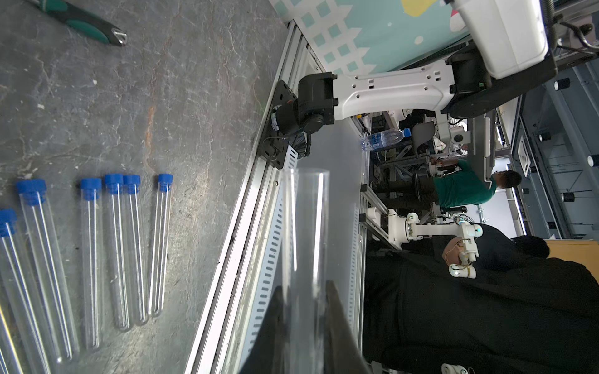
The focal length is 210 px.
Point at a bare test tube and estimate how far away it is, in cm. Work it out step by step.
Pixel: (136, 234)
Endpoints: (133, 175), (140, 325)
Size in the image = √((140 - 133)² + (325 - 175)²) = 150 px
Physical size ≈ 16.2 cm
Depth = focal length × physical size / size in the image = 210 × 16.2 / 150 = 22.7 cm
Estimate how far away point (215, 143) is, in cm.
34.3
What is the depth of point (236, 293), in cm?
34.3
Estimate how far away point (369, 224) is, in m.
0.781
